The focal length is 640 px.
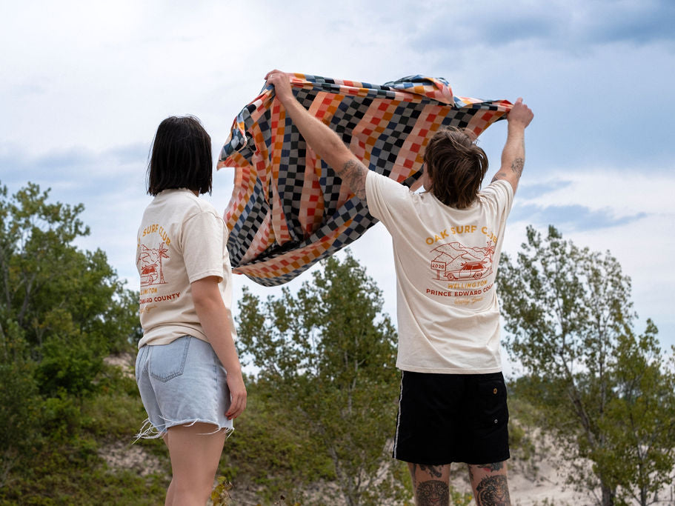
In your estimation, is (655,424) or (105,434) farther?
(105,434)

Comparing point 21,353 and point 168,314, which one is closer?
point 168,314

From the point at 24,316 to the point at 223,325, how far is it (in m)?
18.0

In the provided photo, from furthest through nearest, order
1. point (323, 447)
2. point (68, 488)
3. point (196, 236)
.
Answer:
point (68, 488) > point (323, 447) > point (196, 236)

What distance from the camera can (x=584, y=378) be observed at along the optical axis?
12.9 m

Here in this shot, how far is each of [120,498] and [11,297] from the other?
23.2ft

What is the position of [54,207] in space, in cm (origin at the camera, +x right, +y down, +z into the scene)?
(-798, -130, 1805)

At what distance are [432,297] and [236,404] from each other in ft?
2.99

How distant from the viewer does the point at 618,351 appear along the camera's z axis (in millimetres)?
12044

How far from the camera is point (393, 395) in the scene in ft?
35.8

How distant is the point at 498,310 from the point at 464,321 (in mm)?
278

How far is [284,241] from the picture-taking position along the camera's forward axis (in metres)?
3.82

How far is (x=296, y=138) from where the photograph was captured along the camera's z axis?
3.51 m

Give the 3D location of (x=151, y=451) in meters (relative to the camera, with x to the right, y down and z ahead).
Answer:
(-4.80, 5.12, 16.52)

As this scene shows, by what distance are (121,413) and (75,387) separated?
1.48 m

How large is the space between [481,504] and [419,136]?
6.53 feet

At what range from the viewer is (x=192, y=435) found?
7.40 ft

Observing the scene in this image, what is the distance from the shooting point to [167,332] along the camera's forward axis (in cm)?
234

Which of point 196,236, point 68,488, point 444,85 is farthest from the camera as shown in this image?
point 68,488

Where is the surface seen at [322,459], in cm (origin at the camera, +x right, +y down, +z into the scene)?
(-26, 357, 1106)

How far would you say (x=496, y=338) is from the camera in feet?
9.04

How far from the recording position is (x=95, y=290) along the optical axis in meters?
19.1

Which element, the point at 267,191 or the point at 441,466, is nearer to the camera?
the point at 441,466
